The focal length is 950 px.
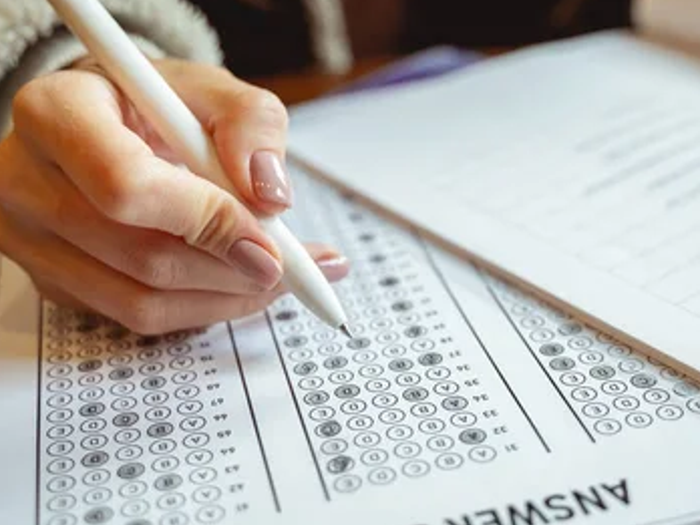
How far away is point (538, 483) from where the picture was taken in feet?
0.87

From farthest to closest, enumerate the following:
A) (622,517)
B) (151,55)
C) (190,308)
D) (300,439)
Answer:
1. (151,55)
2. (190,308)
3. (300,439)
4. (622,517)

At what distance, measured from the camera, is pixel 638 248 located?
0.38 meters

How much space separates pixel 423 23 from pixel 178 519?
2.10ft

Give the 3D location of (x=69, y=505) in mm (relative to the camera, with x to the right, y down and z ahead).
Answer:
(-79, 69, 279)

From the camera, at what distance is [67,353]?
359mm

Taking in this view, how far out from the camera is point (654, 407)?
0.29 meters

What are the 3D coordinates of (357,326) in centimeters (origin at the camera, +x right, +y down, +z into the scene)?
(0, 2, 35)

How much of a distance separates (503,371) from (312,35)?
491 millimetres

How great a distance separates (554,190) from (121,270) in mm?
201

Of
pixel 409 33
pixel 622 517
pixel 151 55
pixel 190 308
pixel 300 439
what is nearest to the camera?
pixel 622 517

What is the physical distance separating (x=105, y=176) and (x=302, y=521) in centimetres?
13

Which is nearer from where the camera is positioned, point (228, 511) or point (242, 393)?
point (228, 511)

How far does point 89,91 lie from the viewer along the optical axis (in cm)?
35

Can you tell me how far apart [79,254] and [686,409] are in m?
0.22

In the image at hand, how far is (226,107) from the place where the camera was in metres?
0.36

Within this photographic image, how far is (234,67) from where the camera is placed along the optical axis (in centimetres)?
77

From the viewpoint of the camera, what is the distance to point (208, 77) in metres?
0.39

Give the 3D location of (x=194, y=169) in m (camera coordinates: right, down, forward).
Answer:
(-0.05, -0.03, 0.34)

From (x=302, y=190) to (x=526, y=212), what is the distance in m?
0.12

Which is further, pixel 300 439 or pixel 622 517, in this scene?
pixel 300 439

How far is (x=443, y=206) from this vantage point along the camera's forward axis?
43cm

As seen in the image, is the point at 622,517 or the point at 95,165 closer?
the point at 622,517
